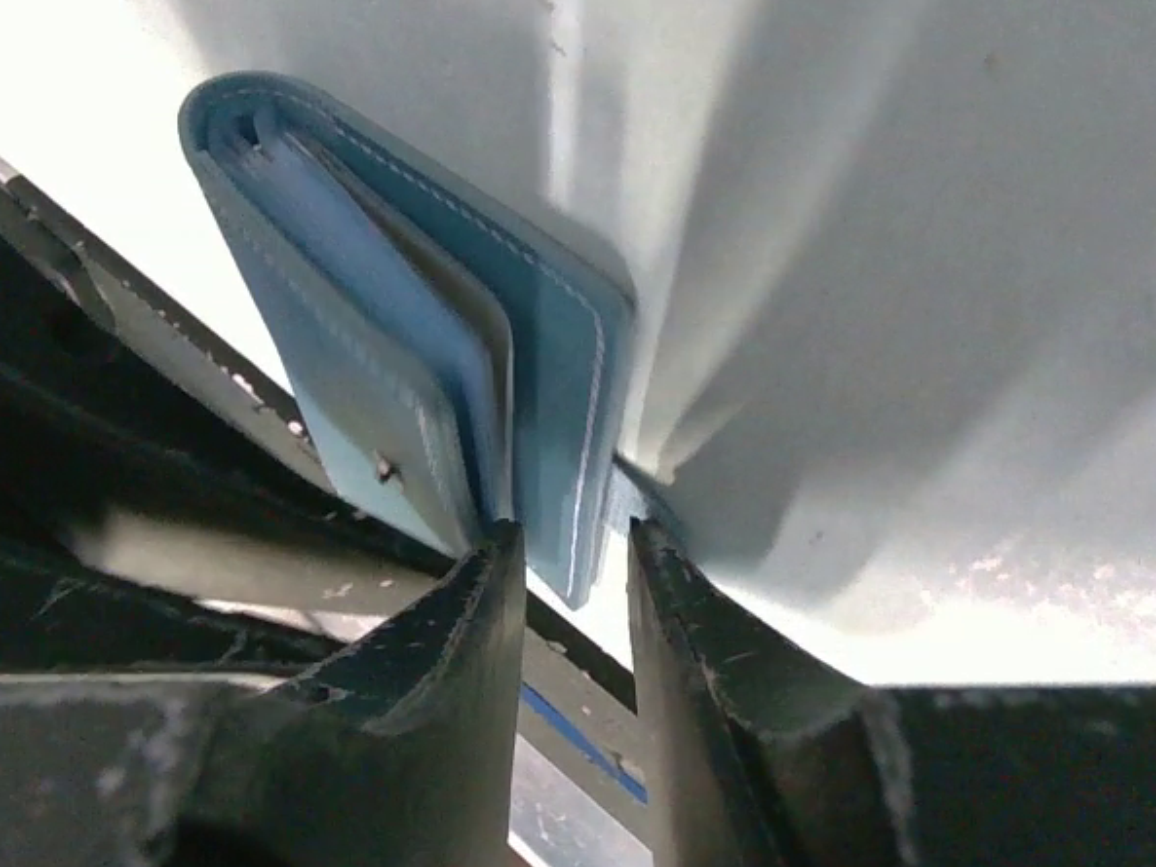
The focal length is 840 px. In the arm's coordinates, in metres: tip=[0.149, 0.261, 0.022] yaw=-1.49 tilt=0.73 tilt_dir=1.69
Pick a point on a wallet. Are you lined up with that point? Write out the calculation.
Wallet: at (447, 326)
Spot straight below the gripper: (582, 525)
Error right in the image ≈ -0.019 m
Error up in the image ≈ 0.043 m
Image right, in the arm's axes = (cos(yaw), sin(yaw)) = (cos(-1.49), sin(-1.49)) = (0.081, -0.997)
Image up, in the arm's axes = (-sin(yaw), cos(yaw)) = (0.997, 0.081)
Move = error right × image right + error up × image up = -0.019 × (0.081, -0.997) + 0.043 × (0.997, 0.081) = (0.041, 0.022) m
Goal = tip + move = (0.149, 0.261) + (0.041, 0.022) = (0.190, 0.283) m
Length of the move = √(0.041² + 0.022²) = 0.047 m
Lined up (within 0.02 m)? 0.047 ≥ 0.02, so no
